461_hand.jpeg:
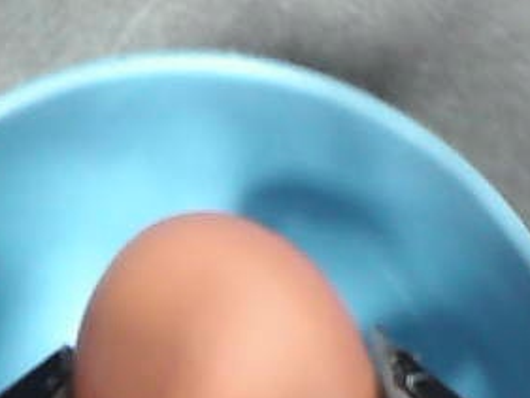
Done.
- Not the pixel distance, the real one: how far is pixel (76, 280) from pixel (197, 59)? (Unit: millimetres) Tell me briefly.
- I'd say 59 mm.
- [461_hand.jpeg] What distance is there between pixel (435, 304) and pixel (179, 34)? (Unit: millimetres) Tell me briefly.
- Best guess: 79 mm.
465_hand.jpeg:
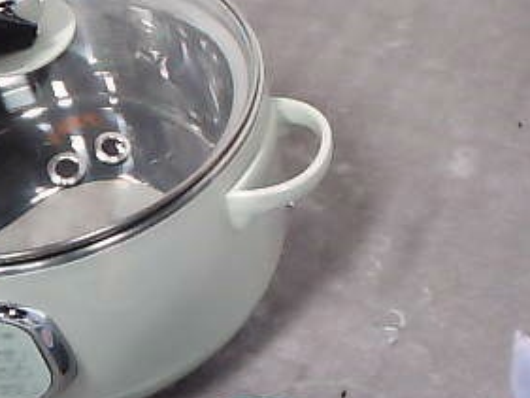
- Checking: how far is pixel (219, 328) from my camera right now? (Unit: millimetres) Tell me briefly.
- Roughly 428 mm.
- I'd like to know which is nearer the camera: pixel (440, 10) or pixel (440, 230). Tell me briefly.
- That would be pixel (440, 230).
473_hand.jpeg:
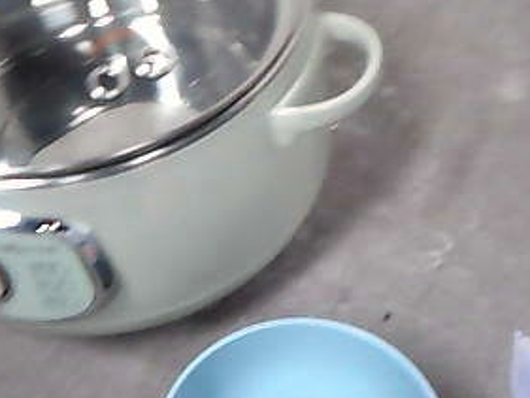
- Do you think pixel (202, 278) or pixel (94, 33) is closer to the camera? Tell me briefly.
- Looks like pixel (202, 278).
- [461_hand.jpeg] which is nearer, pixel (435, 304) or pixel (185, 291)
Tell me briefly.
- Pixel (185, 291) is the nearer one.
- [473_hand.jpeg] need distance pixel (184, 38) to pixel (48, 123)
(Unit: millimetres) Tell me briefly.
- They're about 96 mm apart.
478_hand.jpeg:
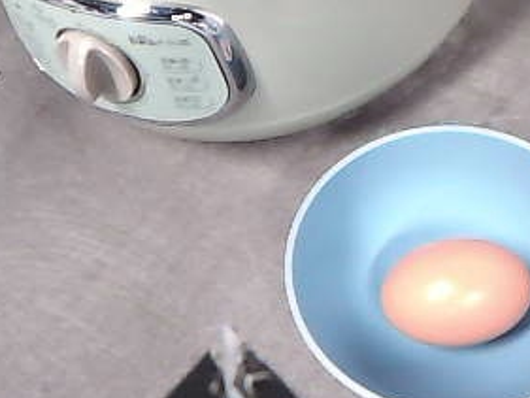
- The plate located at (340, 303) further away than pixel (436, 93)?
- no
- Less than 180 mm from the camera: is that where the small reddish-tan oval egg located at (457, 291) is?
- no
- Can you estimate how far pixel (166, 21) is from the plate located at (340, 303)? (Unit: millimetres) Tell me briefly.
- I get 134 mm.
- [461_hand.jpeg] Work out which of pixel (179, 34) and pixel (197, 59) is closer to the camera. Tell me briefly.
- Pixel (197, 59) is closer to the camera.
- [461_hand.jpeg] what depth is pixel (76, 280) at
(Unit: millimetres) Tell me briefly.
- I'd estimate 164 mm.
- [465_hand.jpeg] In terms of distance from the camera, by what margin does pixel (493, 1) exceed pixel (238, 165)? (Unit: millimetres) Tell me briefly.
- I'd say 293 mm.
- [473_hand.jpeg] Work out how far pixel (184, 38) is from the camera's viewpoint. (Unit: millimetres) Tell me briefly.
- Pixel (184, 38) sits about 491 mm away.
